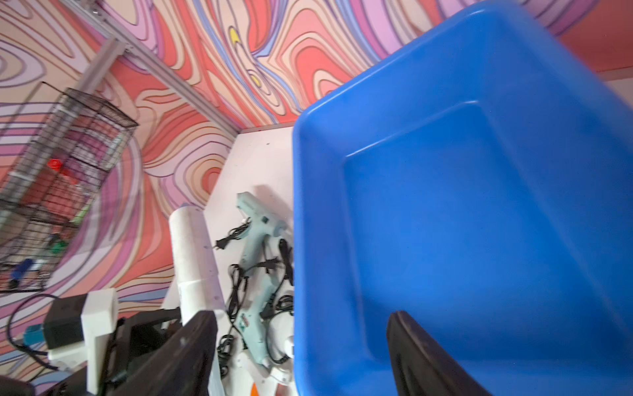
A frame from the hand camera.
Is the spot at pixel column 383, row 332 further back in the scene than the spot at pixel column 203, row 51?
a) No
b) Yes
a
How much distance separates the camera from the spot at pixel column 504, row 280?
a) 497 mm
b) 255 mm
b
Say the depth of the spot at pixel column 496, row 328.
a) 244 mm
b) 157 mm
a
